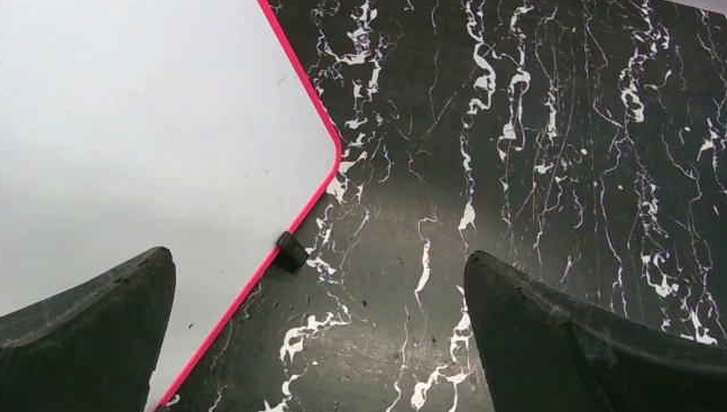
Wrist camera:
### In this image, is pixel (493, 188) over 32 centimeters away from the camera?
yes

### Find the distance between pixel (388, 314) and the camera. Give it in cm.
roughly 40.0 centimeters

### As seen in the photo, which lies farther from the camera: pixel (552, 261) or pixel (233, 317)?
pixel (552, 261)

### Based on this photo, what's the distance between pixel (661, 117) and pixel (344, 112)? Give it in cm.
roughly 35.0 centimeters

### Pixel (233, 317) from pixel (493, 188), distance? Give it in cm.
roughly 26.4 centimeters

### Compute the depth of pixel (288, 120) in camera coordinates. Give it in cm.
roughly 35.5 centimeters

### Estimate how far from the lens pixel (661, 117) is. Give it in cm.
roughly 54.7 centimeters

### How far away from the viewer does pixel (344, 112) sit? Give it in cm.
roughly 46.8 centimeters

